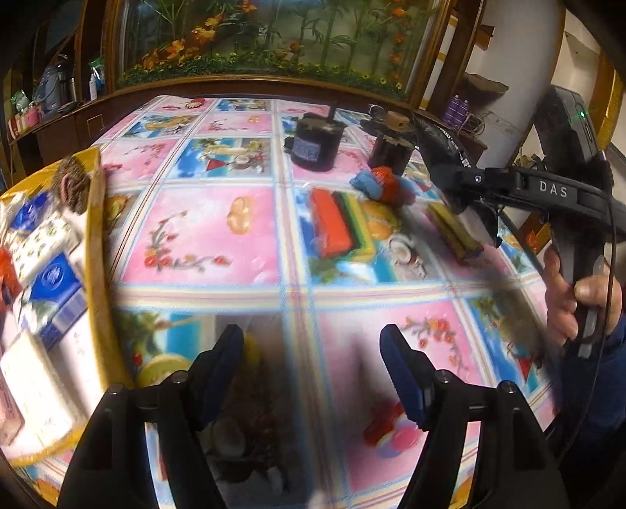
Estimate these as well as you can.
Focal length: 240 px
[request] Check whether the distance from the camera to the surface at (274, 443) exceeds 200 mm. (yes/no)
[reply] No
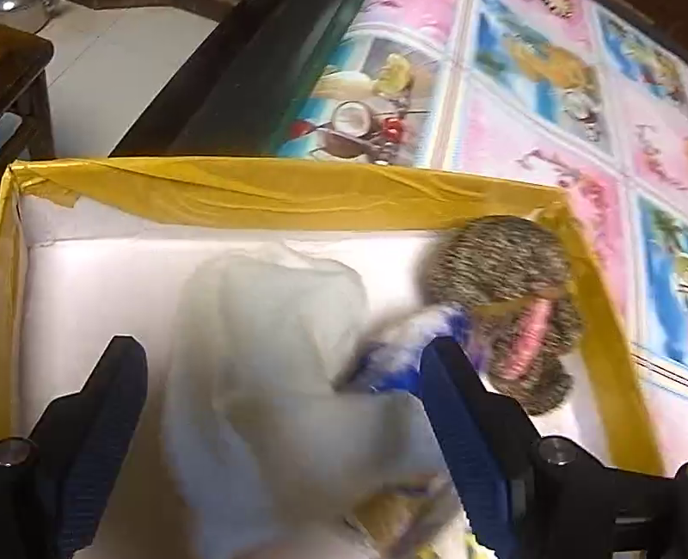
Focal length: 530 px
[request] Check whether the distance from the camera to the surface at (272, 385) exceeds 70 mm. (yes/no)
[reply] Yes
